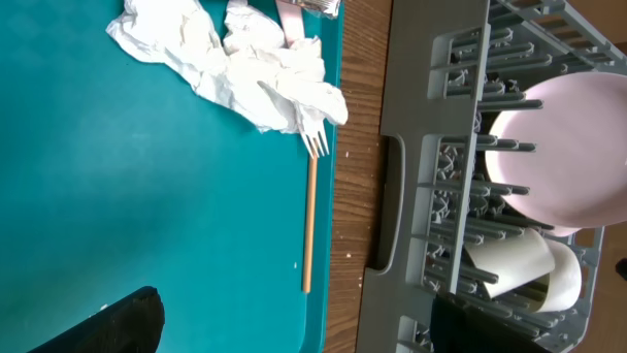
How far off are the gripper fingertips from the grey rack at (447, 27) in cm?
32.0
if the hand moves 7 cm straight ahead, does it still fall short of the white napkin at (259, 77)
Yes
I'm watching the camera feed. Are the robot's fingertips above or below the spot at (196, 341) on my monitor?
Above
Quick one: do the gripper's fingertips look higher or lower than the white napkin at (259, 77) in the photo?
Lower
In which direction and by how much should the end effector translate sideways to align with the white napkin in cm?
2.7 to the left
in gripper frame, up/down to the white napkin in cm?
3.6 up
